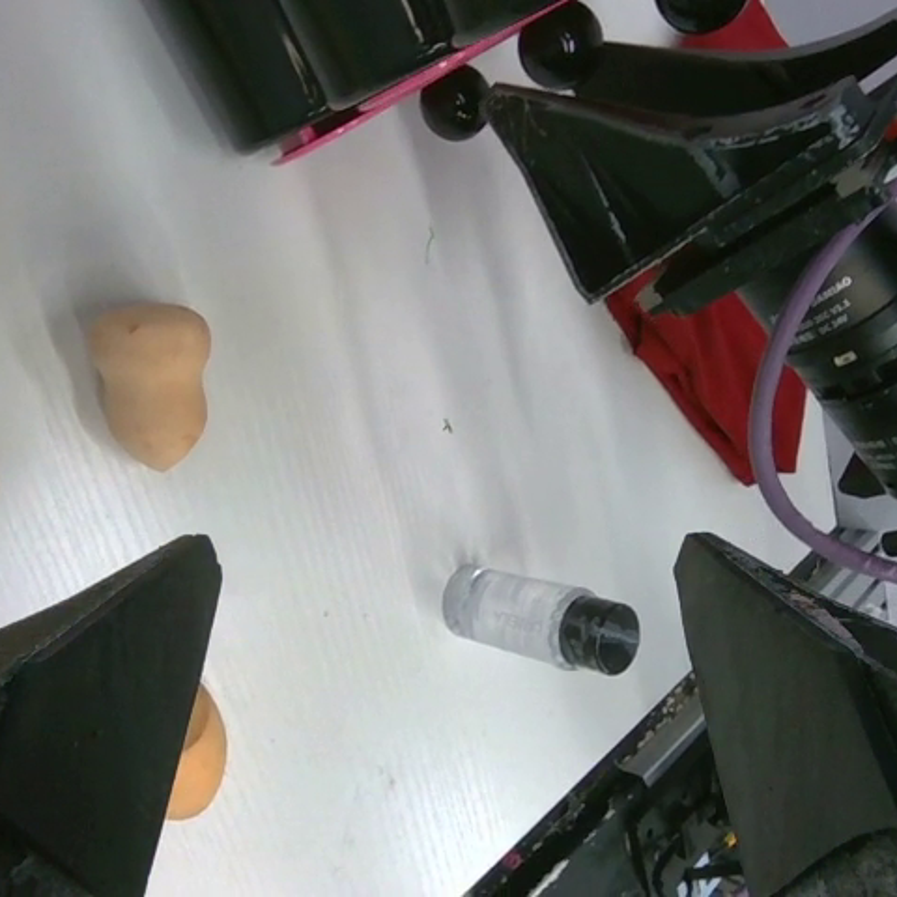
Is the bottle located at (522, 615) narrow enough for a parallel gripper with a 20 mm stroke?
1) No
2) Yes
1) No
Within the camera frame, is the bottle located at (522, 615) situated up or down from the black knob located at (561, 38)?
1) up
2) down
2) down
